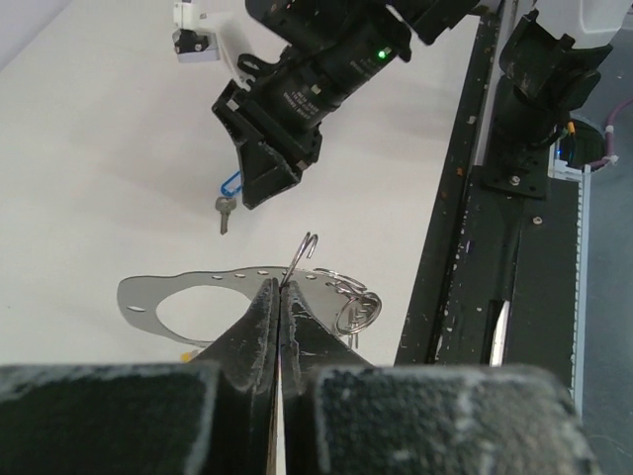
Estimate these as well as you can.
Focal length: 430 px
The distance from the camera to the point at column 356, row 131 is 56.8 cm.
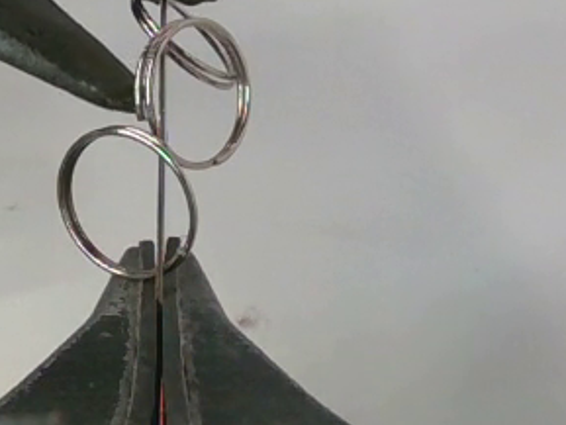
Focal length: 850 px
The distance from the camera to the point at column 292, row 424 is 7.8 cm.
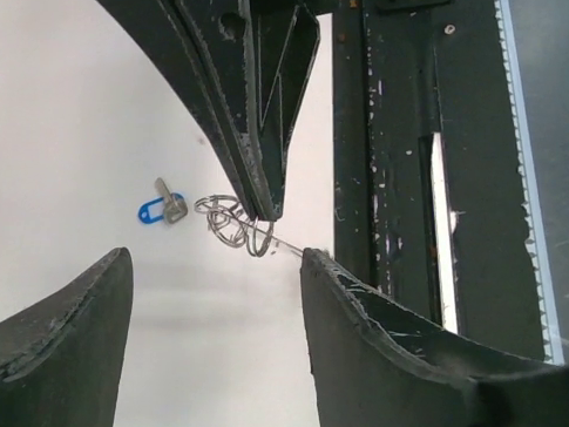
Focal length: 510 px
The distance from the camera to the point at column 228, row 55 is 15.6 cm.
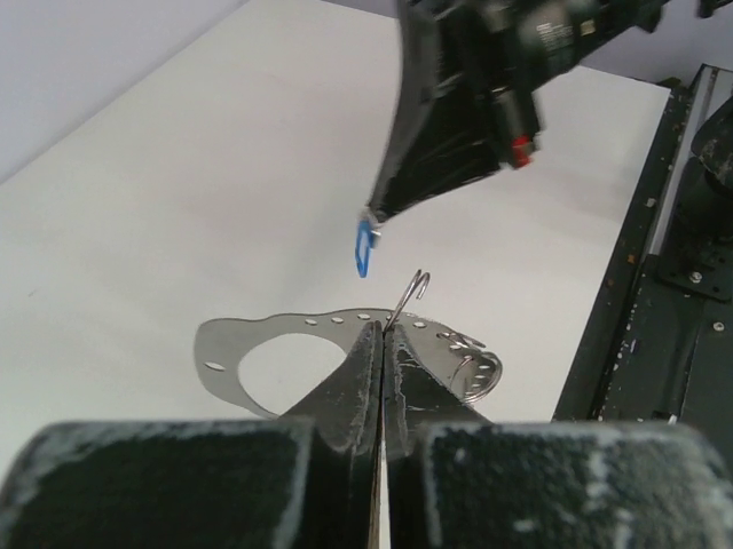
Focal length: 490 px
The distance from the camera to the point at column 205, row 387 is 45.9 cm.
